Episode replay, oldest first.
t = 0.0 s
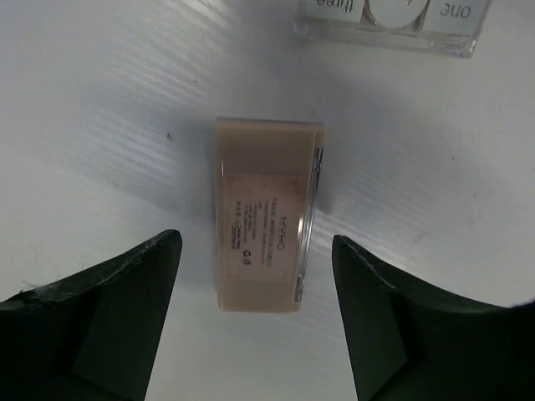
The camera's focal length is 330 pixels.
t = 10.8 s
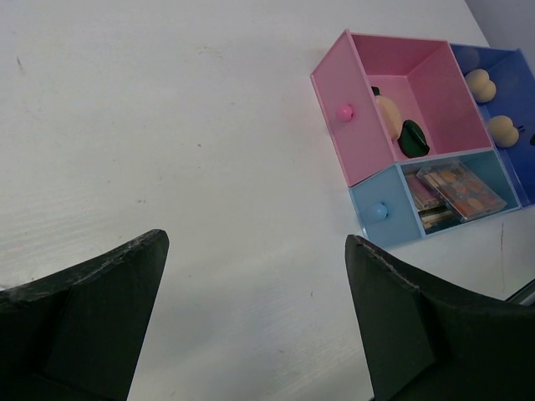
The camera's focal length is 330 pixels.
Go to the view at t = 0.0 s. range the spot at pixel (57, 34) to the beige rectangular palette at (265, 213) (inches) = 4.2
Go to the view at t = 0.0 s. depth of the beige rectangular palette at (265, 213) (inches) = 5.9
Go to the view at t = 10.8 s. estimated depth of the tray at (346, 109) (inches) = 13.6
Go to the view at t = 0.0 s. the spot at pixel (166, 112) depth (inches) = 5.3
